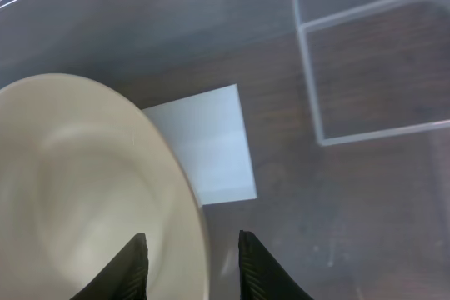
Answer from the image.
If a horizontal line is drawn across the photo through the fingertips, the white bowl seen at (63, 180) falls above it.
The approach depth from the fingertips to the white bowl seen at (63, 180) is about 0.103 meters.
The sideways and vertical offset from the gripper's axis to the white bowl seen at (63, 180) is 0.093 meters to the left and 0.035 meters down.
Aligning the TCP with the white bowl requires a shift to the left.
